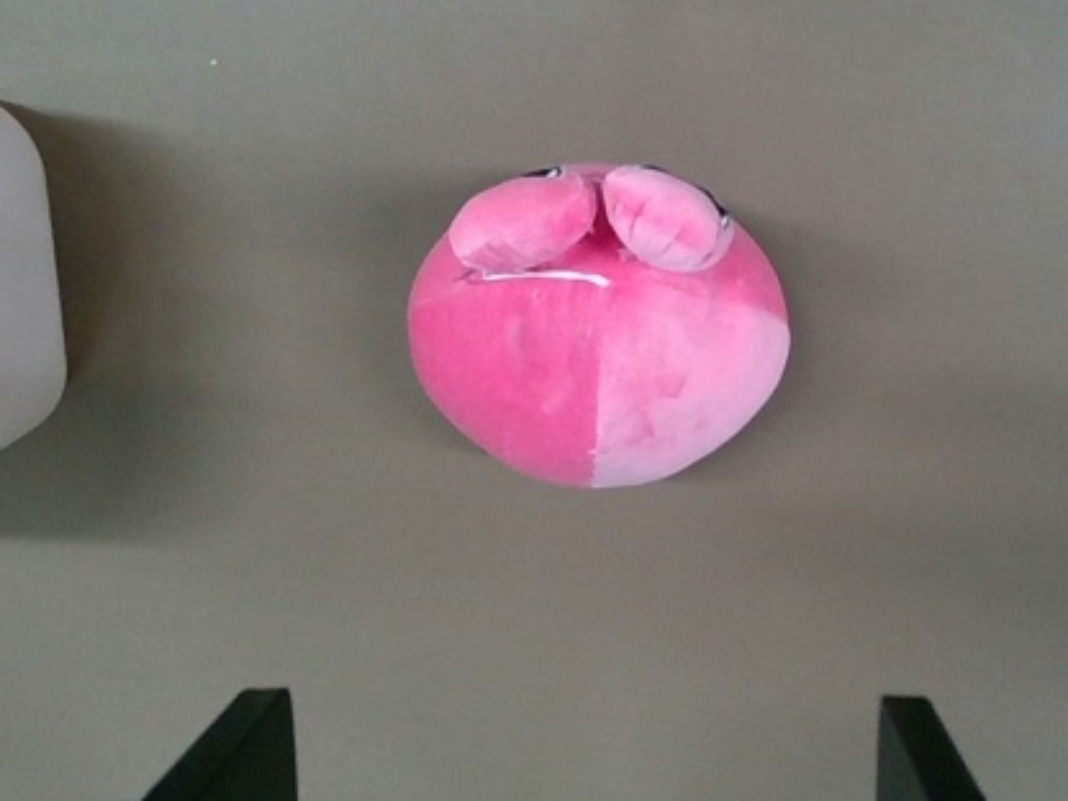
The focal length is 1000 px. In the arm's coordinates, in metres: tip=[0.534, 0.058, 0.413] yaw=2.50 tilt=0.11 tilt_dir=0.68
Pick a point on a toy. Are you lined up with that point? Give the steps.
Toy: pixel (596, 322)
Spot straight below the gripper: (649, 351)
Offset right in the image ≈ -0.023 m
Offset up in the image ≈ 0.015 m
Image right, in the arm's axes = (cos(yaw), sin(yaw)) = (cos(2.50), sin(2.50)) = (-0.801, 0.598)
Image up, in the arm's axes = (-sin(yaw), cos(yaw)) = (-0.598, -0.801)
Move = offset right × image right + offset up × image up = -0.023 × (-0.801, 0.598) + 0.015 × (-0.598, -0.801) = (0.009, -0.026) m
Target = tip + move = (0.534, 0.058) + (0.009, -0.026) = (0.543, 0.032) m
Distance to move = √(0.009² + (-0.026)²) = 0.028 m
Lined up (within 0.02 m)? 0.028 ≥ 0.02, so no
